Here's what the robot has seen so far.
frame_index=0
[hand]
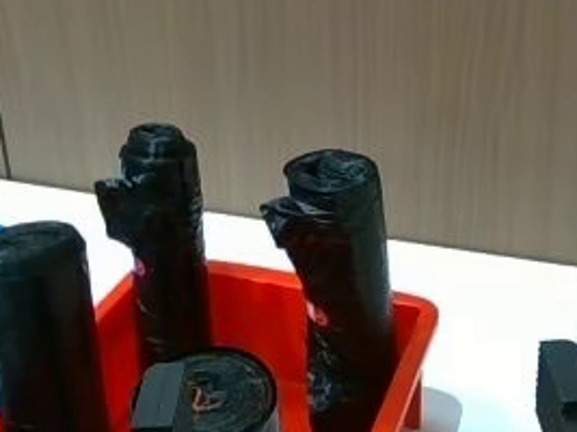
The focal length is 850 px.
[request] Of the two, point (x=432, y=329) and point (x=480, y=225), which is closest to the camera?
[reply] Point (x=432, y=329).
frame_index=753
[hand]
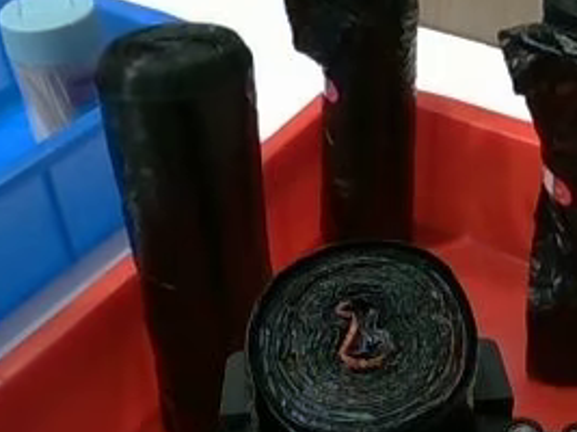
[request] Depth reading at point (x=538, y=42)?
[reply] About 10.3 inches.
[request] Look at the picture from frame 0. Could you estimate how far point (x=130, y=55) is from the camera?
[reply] About 26.5 inches.
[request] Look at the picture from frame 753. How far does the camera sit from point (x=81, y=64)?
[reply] About 17.5 inches.
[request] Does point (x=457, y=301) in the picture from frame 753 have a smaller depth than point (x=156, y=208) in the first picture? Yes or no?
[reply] Yes.
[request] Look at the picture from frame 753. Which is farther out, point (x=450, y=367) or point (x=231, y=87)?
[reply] Point (x=231, y=87).
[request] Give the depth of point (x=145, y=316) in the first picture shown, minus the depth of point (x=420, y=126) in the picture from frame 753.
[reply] 3.6 inches.
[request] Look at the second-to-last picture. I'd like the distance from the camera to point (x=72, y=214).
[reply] About 28.3 inches.
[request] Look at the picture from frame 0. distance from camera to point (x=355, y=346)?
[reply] About 16.6 inches.
